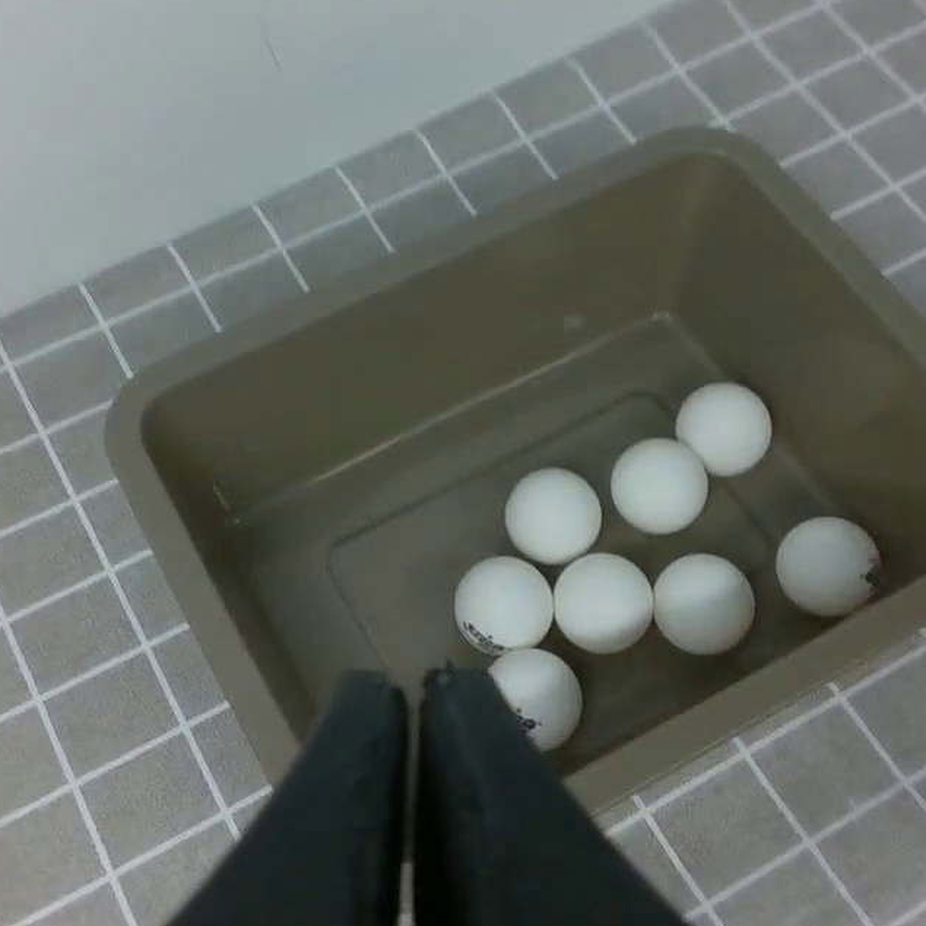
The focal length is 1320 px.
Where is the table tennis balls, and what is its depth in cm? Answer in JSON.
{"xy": [605, 602], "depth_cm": 51.6}
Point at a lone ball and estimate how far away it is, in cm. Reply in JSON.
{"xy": [827, 567], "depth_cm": 52.3}
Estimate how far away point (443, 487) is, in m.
0.579
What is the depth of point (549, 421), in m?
0.599
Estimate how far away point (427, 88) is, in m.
0.653
